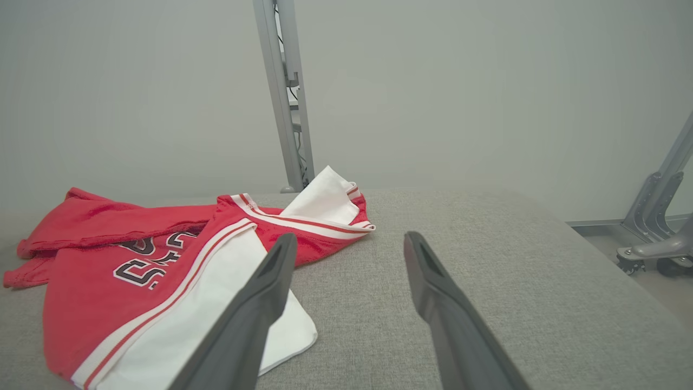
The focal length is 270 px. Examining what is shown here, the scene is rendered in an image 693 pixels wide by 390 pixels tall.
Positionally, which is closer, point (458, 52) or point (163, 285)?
point (163, 285)

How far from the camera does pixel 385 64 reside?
55.3cm

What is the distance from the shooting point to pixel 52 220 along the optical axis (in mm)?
282

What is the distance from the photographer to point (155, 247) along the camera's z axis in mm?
263

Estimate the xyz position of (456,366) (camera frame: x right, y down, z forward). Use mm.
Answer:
(25, 35, 61)

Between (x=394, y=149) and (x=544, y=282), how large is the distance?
482 mm

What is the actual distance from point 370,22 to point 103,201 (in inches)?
20.88

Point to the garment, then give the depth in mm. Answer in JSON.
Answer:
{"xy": [136, 271], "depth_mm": 228}

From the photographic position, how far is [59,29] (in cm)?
48.3

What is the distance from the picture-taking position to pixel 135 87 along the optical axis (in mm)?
550

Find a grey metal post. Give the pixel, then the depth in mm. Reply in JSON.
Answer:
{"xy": [284, 98], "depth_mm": 585}

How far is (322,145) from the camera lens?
64.6 cm

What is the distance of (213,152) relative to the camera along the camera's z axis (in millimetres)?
634

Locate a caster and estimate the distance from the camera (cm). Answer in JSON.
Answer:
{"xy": [631, 266], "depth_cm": 65.5}

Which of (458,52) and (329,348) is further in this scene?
(458,52)

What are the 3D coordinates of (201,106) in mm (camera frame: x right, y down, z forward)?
(-317, -237, 579)

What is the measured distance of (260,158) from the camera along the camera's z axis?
25.56 inches

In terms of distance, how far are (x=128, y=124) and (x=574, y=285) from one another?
0.823 m

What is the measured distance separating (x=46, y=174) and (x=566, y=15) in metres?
1.230

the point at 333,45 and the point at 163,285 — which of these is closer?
the point at 163,285
